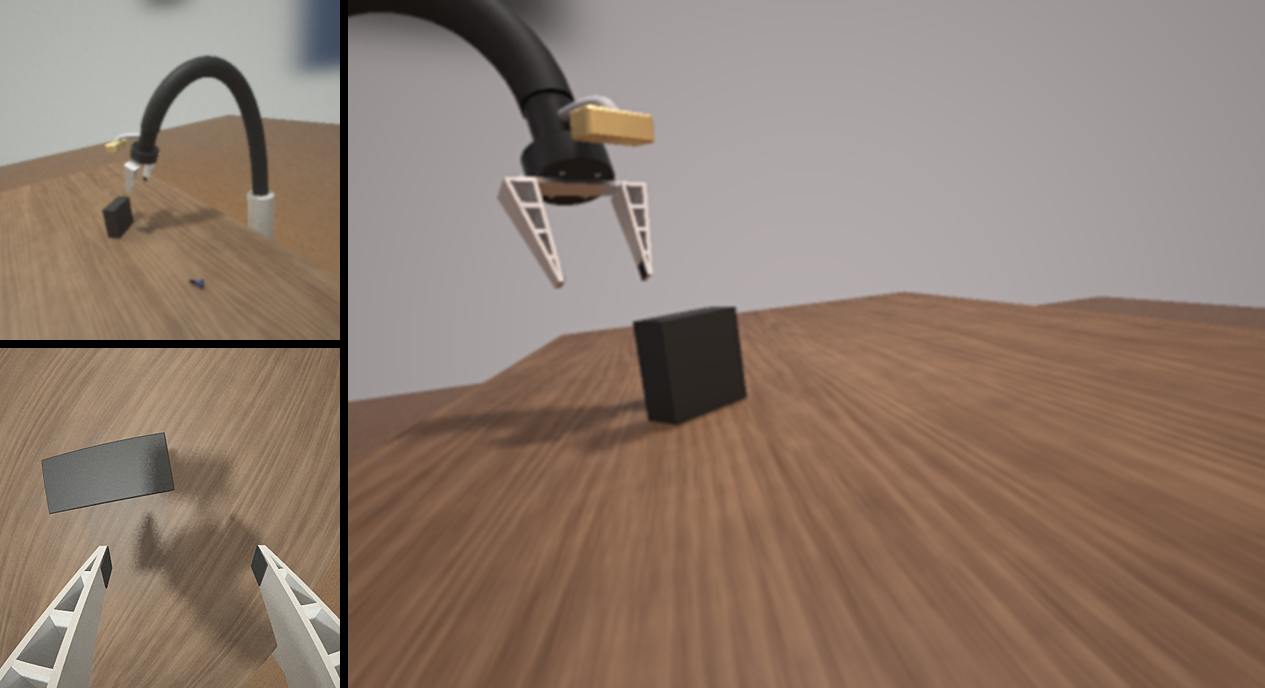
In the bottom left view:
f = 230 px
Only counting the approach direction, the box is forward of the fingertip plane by 5.4 cm.
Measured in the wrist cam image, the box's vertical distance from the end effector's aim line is 3.0 cm up.
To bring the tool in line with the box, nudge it left.
